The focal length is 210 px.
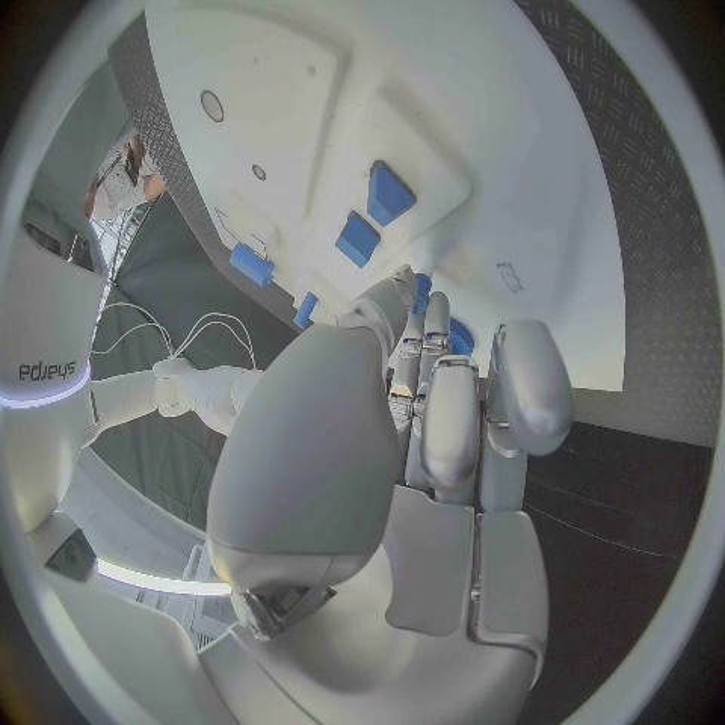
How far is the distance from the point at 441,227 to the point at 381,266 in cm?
6.0

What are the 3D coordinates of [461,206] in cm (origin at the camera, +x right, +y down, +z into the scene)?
(4.6, -6.1, 8.1)

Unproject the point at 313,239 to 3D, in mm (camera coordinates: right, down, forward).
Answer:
(-47, -88, 166)

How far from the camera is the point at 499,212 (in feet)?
0.237

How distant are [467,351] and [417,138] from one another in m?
0.135

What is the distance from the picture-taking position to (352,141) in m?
0.074

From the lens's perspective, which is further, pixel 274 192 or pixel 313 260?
pixel 313 260

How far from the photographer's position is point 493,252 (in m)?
0.092

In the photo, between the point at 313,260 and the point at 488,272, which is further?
the point at 313,260

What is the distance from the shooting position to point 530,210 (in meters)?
0.062

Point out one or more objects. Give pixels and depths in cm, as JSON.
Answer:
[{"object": "cylinder", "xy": [252, 265], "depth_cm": 24.7}]

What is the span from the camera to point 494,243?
0.285 feet

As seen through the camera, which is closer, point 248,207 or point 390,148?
point 390,148

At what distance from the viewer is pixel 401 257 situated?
0.453 feet

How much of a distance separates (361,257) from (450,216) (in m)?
0.053

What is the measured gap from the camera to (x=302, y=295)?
0.290 metres

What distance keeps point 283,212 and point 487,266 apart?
15.7 centimetres

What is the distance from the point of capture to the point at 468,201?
7.7 centimetres
